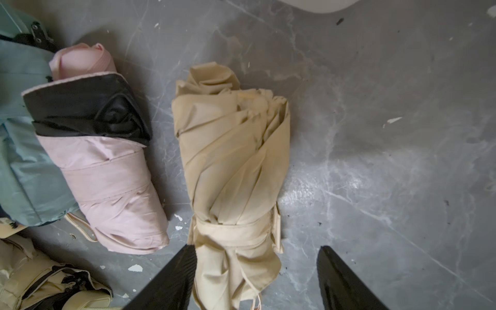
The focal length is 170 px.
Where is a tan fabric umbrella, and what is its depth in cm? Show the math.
Location: (231, 124)
Edges: (188, 189), (283, 179)
Apparent size = sqrt((283 - 188)**2 + (189 - 179)**2) = 96 px
Actual size ~ 6.1 cm
Distance = focal length * actual size / apparent size = 170 * 6.1 / 96 = 10.8 cm
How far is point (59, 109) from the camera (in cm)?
13.0
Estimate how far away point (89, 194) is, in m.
0.147
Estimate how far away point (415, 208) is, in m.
0.138
